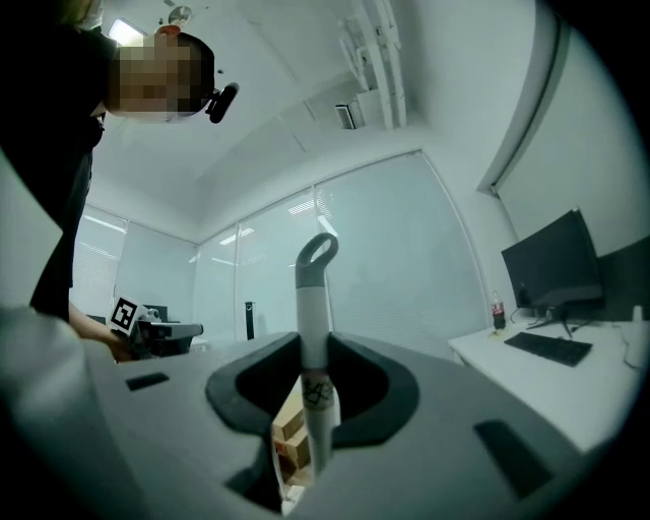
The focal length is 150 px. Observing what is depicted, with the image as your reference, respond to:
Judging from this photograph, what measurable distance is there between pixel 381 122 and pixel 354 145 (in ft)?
1.536

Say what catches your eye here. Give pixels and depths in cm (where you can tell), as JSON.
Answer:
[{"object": "white handle", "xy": [313, 316], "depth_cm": 9.9}, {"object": "white desk", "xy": [486, 352]}, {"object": "glass wall", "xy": [386, 255]}, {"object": "bottle", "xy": [497, 314]}, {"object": "keyboard", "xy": [548, 348]}, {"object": "monitor", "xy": [554, 267]}]

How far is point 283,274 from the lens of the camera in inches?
54.73

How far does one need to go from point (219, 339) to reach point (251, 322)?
0.868 m

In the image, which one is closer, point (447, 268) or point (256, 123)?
point (447, 268)

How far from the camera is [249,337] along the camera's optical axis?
1.135m

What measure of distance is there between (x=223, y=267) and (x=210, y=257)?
0.420 metres

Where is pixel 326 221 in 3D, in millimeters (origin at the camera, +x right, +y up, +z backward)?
(38, 344, -1339)

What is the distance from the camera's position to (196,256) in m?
2.083

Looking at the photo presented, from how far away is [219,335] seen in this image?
1.568m

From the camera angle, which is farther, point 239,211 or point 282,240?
point 239,211

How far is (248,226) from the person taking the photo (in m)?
1.738

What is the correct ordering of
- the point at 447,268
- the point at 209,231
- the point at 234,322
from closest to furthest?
the point at 447,268
the point at 234,322
the point at 209,231

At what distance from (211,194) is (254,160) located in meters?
1.088

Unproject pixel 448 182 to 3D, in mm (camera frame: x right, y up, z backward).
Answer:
(1018, 633, -956)

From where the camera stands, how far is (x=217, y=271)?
1801 millimetres

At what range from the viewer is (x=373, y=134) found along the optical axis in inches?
52.26

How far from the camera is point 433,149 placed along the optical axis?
104.3cm
